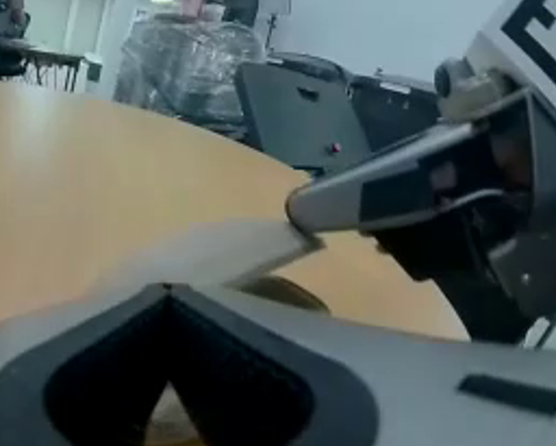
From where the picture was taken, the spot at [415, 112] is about 1.29 m away.
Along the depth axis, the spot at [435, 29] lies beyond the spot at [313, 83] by 0.82 m.
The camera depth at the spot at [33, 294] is 0.18 m.
